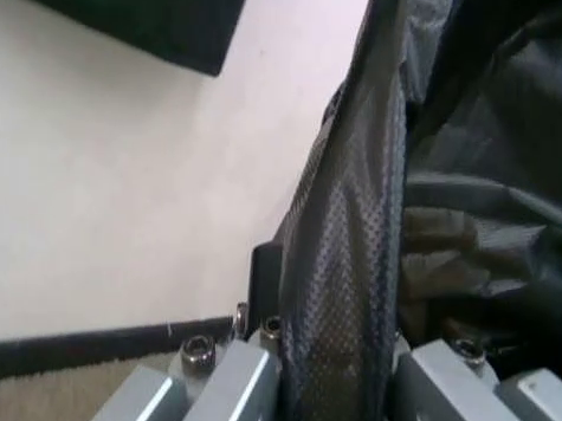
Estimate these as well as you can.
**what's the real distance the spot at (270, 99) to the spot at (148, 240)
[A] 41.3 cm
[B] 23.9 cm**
B

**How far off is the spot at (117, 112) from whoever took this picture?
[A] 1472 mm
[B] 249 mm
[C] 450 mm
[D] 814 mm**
C

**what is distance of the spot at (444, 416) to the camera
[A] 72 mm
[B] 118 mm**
A

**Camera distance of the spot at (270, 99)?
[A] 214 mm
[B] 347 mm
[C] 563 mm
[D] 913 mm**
C

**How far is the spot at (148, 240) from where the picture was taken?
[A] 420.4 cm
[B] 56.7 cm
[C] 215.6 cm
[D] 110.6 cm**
B

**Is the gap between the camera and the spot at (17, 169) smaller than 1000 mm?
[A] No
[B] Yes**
B

